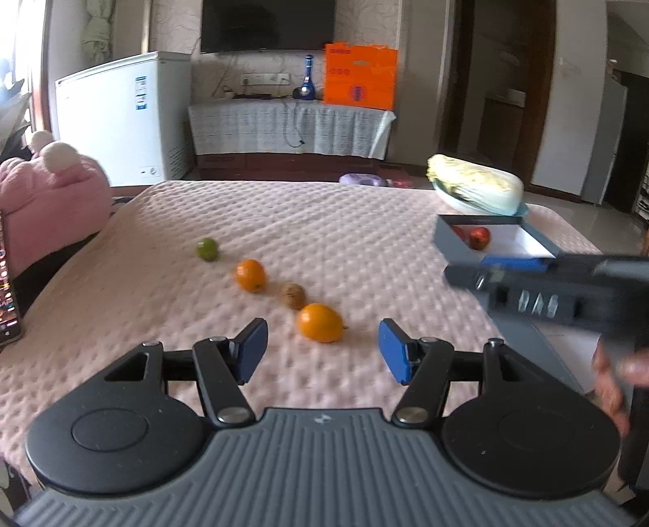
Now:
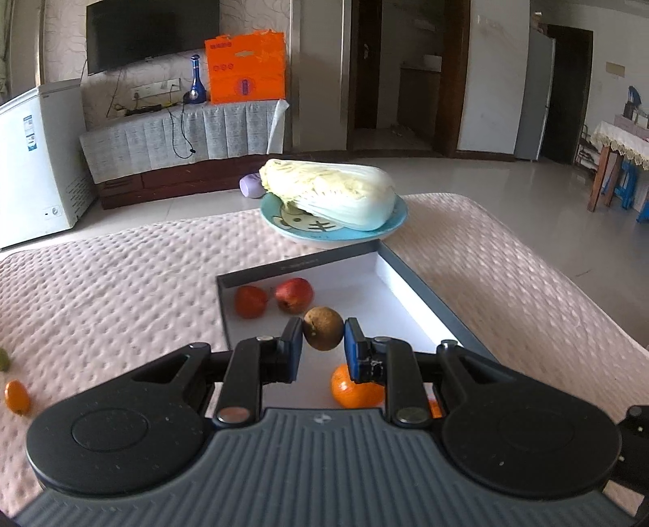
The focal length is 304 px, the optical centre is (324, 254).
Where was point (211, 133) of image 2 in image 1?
[321, 129]
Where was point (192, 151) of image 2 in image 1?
[301, 142]
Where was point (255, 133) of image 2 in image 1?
[361, 137]
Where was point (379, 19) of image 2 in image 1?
[469, 48]
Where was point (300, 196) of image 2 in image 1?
[463, 184]
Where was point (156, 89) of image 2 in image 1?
[266, 80]
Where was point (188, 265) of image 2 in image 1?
[388, 213]
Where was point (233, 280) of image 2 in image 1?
[450, 220]
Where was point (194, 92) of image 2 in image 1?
[305, 89]
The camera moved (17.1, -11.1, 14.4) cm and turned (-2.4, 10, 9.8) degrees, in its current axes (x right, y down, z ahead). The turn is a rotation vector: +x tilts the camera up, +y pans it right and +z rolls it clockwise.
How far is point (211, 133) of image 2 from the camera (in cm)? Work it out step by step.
Same point in image 1: (321, 129)
Lens distortion: too large to triangulate
Depth by eye ~ 144.7 cm
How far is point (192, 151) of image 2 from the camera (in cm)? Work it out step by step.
Same point in image 1: (301, 142)
Lens distortion: too large to triangulate
Depth by eye ~ 142.1 cm
